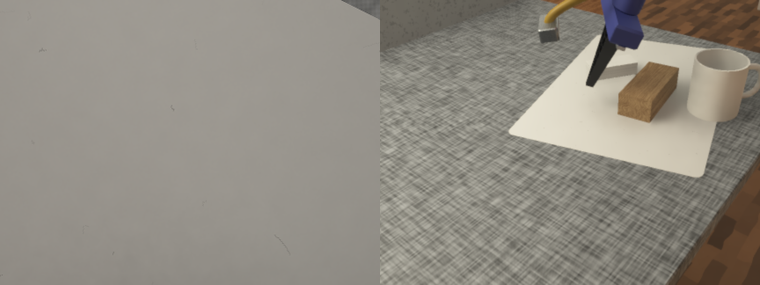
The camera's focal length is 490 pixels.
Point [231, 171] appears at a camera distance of 14.2 cm.
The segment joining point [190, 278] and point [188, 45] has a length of 6.8 cm.
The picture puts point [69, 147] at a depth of 13.4 cm.
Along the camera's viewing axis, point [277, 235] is 14.8 cm out.
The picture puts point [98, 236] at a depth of 13.9 cm.
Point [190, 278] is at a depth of 14.5 cm.
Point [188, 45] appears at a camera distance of 13.5 cm.
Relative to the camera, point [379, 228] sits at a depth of 15.3 cm.
